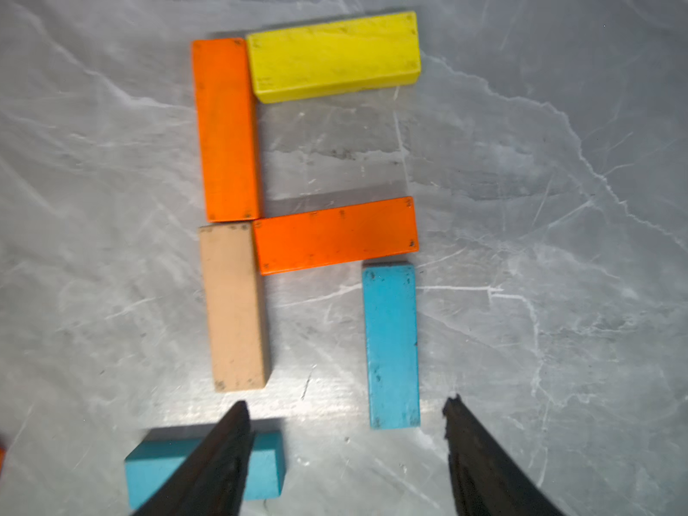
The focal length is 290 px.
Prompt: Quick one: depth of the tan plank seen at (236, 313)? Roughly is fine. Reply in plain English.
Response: The distance from the camera to the tan plank seen at (236, 313) is 17 cm.

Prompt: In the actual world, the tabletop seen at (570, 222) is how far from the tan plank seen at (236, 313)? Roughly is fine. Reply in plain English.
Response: The distance from the tabletop seen at (570, 222) to the tan plank seen at (236, 313) is 21 cm.

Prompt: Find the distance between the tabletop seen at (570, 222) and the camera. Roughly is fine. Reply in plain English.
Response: The estimated depth of the tabletop seen at (570, 222) from the camera is 17 cm.

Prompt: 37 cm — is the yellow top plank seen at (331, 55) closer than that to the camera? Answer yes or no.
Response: yes

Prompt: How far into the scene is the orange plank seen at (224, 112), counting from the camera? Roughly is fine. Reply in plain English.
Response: From the viewpoint of this photo, the orange plank seen at (224, 112) is 16 cm away.

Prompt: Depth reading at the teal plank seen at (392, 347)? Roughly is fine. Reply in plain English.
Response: Looking through the camera, the teal plank seen at (392, 347) is about 17 cm away.

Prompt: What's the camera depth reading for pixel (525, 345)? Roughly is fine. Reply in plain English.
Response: The camera sees pixel (525, 345) at a depth of 18 cm.

